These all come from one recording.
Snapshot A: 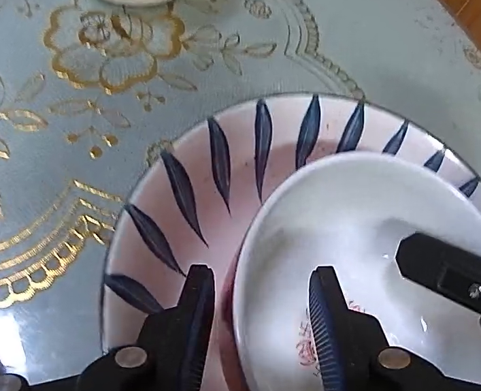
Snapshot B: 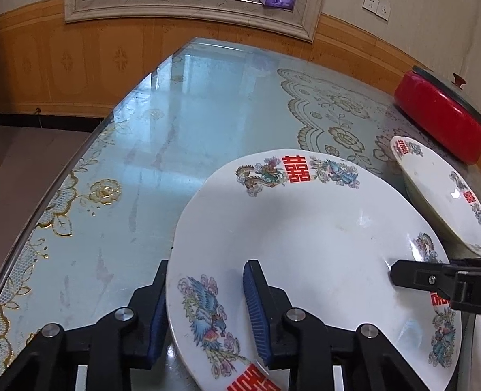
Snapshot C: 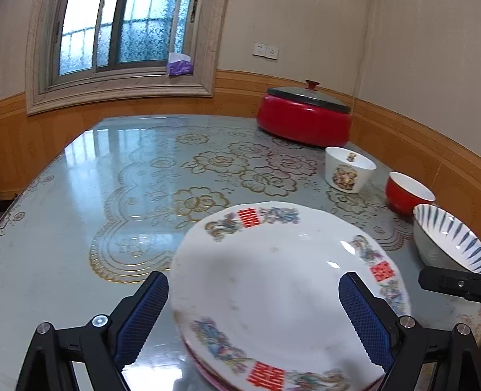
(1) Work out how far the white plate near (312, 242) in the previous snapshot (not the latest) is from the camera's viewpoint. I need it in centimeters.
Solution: 16.1 cm.
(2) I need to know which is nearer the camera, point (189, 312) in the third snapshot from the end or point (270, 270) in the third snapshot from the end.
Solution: Point (189, 312) in the third snapshot from the end.
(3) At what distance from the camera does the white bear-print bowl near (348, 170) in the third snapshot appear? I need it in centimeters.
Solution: 37.9 cm.
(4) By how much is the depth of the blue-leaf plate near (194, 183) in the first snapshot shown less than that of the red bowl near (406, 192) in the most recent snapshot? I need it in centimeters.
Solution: 18.3 cm.
